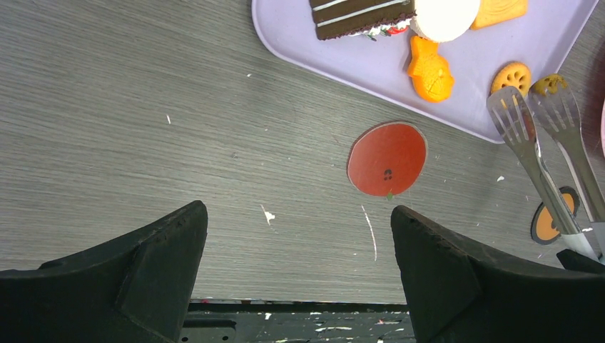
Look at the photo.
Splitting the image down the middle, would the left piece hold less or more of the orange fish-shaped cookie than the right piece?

less

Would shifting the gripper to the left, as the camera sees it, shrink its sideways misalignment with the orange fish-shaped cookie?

no

